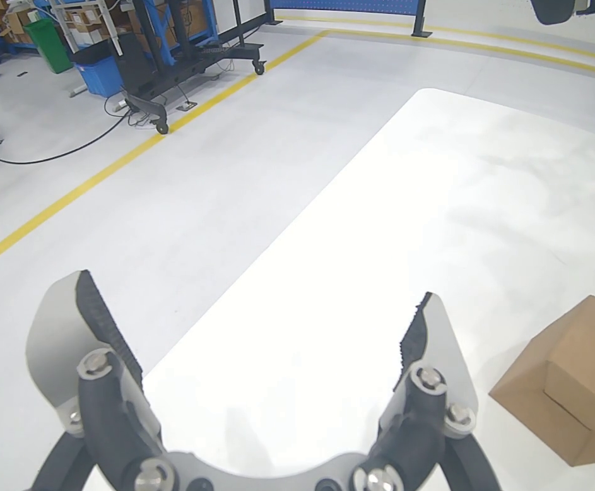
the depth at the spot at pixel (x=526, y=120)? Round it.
It's roughly 0.6 m from the lens.
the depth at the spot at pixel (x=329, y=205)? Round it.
It's roughly 0.4 m from the lens.
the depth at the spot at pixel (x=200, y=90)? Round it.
It's roughly 2.3 m from the lens.
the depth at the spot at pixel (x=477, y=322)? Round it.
It's roughly 0.3 m from the lens.
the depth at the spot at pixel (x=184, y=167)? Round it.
It's roughly 1.6 m from the lens.
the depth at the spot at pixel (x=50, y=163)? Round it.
It's roughly 1.8 m from the lens.
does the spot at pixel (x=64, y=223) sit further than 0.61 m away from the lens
yes
